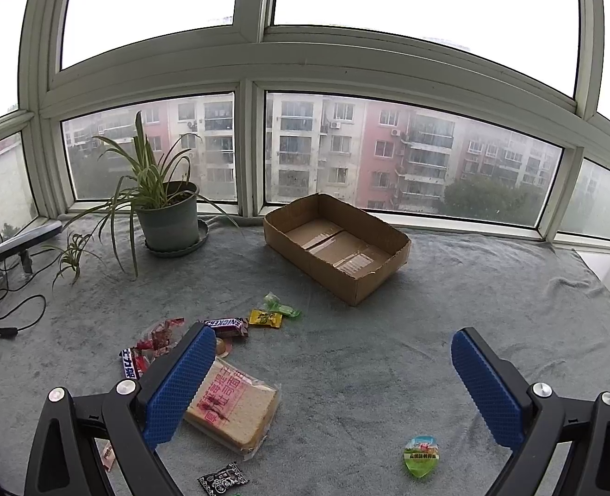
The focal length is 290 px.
<question>Of the point at column 260, row 112 and the point at column 403, row 343, which lies nearer to the camera?
A: the point at column 403, row 343
B: the point at column 260, row 112</question>
<answer>A</answer>
<question>Of the point at column 232, row 352 and the point at column 173, row 415, which lies nearer to the camera?
A: the point at column 232, row 352
B: the point at column 173, row 415</question>
<answer>B</answer>
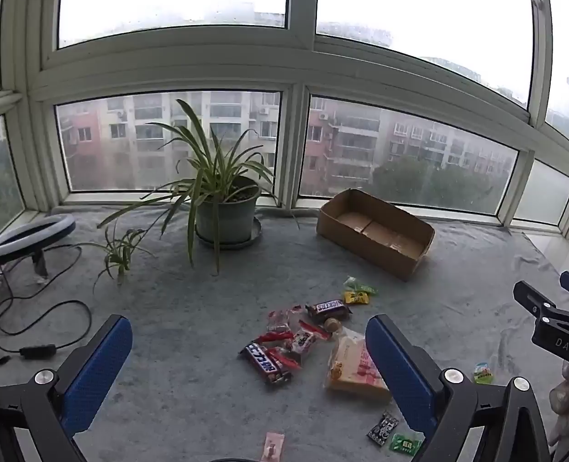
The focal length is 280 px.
<question>Of the point at column 339, row 461 and the point at column 278, row 201, which lies nearer to the camera?
A: the point at column 278, row 201
B: the point at column 339, row 461</question>
<answer>B</answer>
<question>Of the point at column 162, row 20 and the point at column 142, row 169, which lies nearer to the camera?
A: the point at column 162, row 20
B: the point at column 142, row 169</question>
<answer>A</answer>
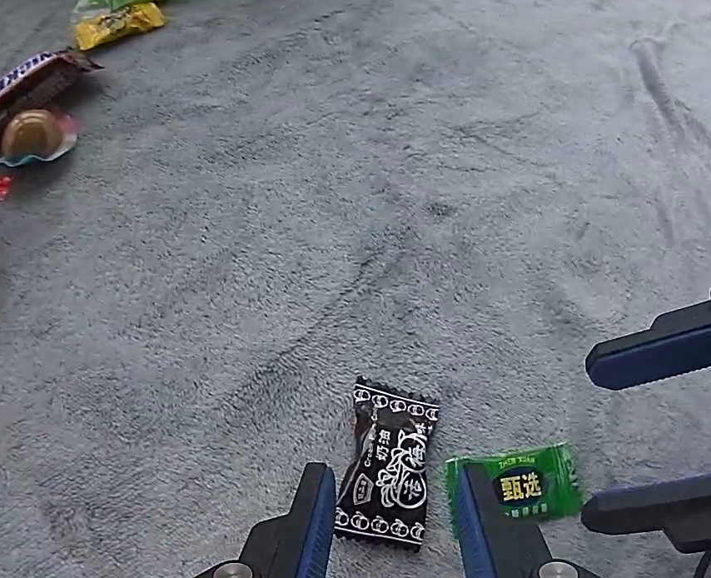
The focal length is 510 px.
<question>Of the point at column 672, row 569 and the point at column 653, row 157, which lies nearer to the camera?
A: the point at column 653, row 157
B: the point at column 672, row 569</question>
<answer>B</answer>
<question>Of the point at column 413, row 499 and the point at column 362, row 82, which lies nearer to the camera?
A: the point at column 362, row 82
B: the point at column 413, row 499</question>
<answer>B</answer>
